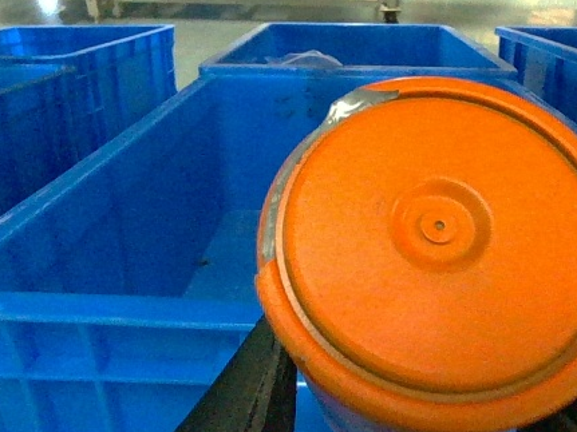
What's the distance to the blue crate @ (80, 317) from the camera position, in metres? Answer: I'd estimate 0.181 metres.
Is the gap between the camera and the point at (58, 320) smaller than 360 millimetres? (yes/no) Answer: Yes
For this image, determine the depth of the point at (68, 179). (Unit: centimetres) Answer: That's 29.1 centimetres.
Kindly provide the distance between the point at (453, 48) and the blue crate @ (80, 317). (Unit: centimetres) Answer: approx 79.6 centimetres
